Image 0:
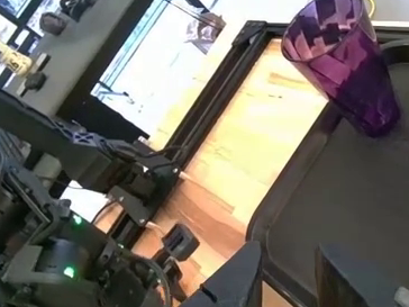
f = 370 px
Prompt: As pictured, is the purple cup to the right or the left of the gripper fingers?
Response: right

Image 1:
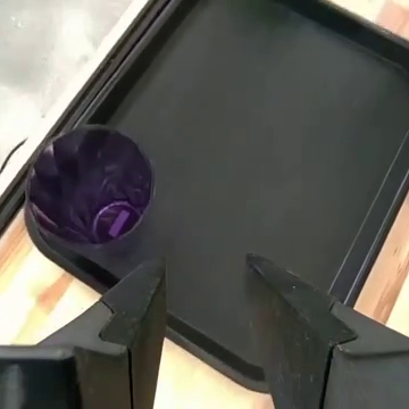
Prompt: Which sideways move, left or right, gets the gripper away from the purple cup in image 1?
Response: right

